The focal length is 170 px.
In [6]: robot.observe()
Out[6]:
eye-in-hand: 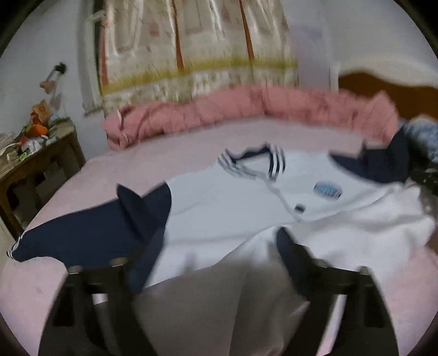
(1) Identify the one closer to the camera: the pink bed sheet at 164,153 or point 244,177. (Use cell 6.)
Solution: Point 244,177.
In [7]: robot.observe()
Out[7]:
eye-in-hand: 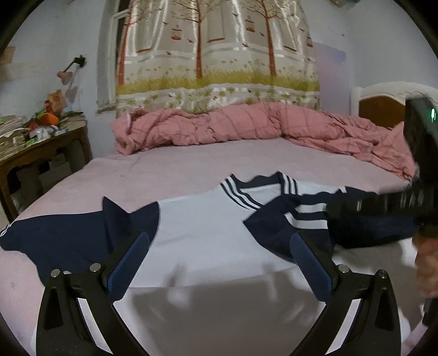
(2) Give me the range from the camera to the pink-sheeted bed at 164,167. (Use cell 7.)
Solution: Approx. 55.7 centimetres.
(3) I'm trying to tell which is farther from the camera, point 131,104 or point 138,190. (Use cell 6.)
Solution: Point 131,104.
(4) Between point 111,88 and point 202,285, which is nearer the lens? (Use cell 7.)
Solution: Point 202,285.
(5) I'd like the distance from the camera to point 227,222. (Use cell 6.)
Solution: Approx. 24.6 centimetres.
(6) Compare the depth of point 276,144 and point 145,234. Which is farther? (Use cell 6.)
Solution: Point 276,144.
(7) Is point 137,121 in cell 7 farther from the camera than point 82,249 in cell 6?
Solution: Yep.
